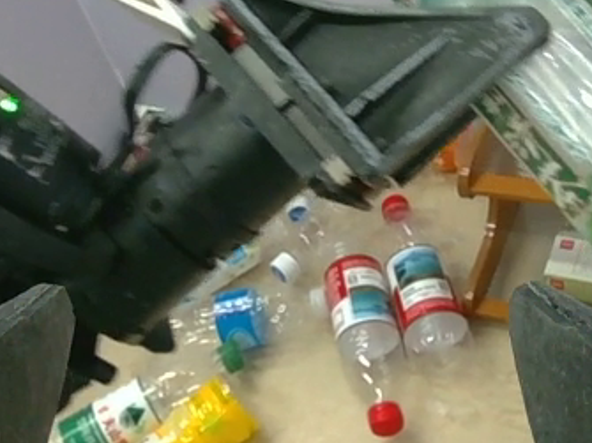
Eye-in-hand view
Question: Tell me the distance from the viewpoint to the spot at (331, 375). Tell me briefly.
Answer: I'd say 78.7 centimetres.

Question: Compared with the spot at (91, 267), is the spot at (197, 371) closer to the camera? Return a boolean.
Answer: false

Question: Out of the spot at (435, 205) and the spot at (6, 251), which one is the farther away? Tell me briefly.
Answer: I'd go with the spot at (435, 205).

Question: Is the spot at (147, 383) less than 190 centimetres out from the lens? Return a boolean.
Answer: true

